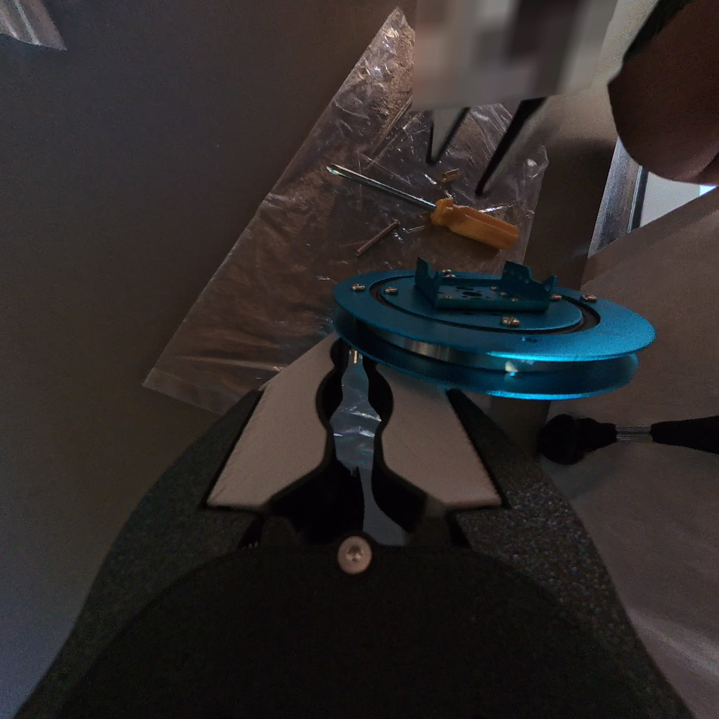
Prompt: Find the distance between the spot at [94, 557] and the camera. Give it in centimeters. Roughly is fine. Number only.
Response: 11

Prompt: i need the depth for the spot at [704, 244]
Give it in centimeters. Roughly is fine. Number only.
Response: 20

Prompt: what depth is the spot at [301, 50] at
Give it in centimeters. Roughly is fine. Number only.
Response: 18

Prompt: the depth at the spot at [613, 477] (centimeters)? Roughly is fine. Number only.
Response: 18

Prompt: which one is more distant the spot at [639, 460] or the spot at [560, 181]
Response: spot at [560, 181]

